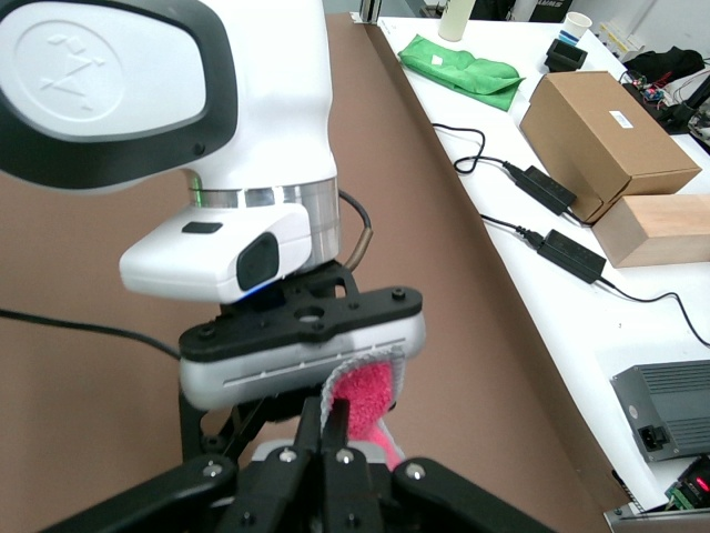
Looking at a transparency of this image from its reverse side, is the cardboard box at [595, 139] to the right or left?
left
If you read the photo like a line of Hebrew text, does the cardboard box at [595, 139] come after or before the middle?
before
